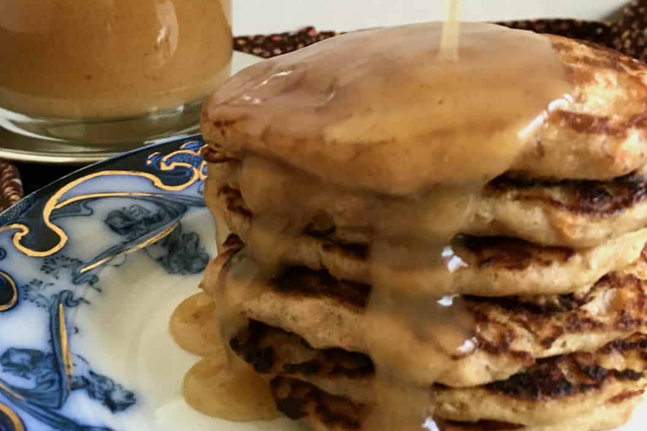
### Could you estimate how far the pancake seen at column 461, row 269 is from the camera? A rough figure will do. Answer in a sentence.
Seen from the camera, the pancake seen at column 461, row 269 lies at a depth of 11 inches.

